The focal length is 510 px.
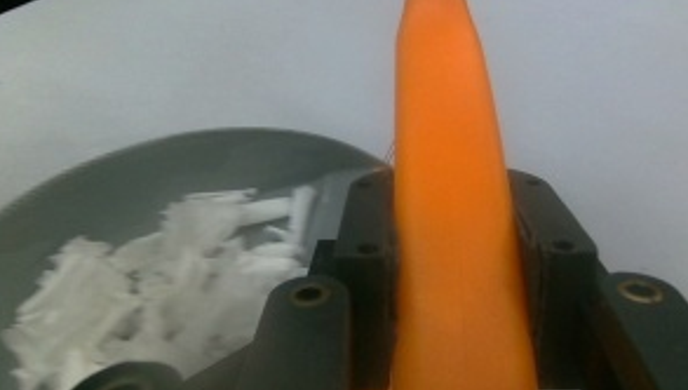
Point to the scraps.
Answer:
(151, 278)

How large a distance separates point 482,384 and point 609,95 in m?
0.212

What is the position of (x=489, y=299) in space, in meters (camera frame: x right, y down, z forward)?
(0.024, 0.017, 0.081)

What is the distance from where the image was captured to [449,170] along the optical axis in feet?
0.343

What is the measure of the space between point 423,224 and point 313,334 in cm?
3.5

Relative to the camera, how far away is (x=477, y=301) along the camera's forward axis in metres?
0.081

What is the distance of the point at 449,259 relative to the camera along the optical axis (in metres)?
0.087

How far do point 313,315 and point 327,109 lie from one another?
20.5 centimetres

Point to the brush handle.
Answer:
[449,160]

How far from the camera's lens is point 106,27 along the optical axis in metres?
0.362

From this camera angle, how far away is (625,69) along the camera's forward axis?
0.248 m

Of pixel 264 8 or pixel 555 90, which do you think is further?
pixel 264 8

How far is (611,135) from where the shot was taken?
8.66 inches

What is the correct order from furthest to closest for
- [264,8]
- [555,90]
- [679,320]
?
[264,8] > [555,90] > [679,320]

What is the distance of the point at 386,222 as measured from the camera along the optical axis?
0.090 meters

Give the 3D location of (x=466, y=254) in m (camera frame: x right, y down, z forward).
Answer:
(0.021, 0.010, 0.087)

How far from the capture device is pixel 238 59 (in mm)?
309

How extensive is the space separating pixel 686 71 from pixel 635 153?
0.235ft

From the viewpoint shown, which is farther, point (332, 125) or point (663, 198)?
point (332, 125)
